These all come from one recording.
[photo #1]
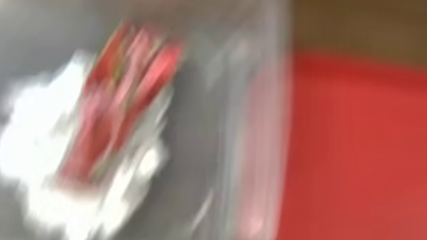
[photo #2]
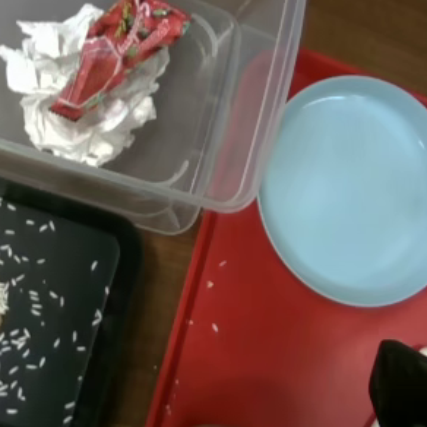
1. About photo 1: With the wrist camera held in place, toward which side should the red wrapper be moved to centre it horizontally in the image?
right
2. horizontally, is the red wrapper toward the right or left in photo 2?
left
